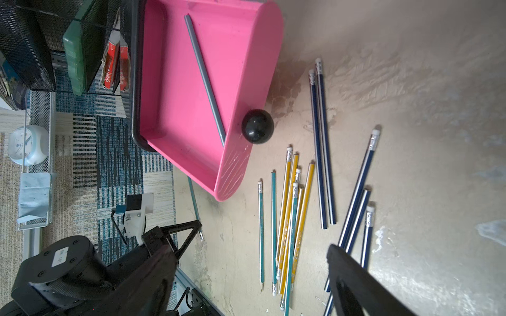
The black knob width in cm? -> 3.0 cm
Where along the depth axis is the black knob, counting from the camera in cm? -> 16.0 cm
